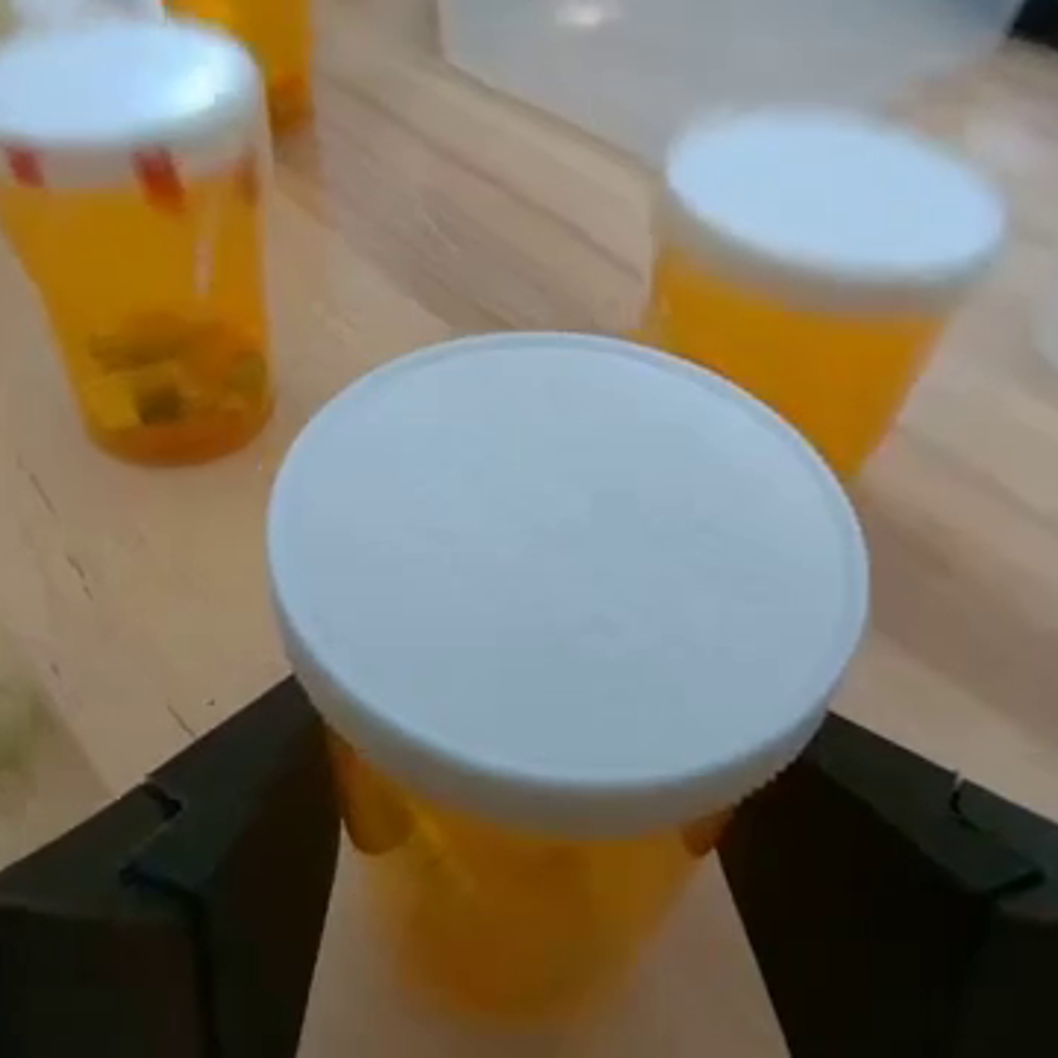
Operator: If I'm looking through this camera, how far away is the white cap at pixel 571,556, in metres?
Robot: 0.07 m
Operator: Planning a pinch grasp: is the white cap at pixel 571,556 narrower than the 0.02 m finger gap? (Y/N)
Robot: N
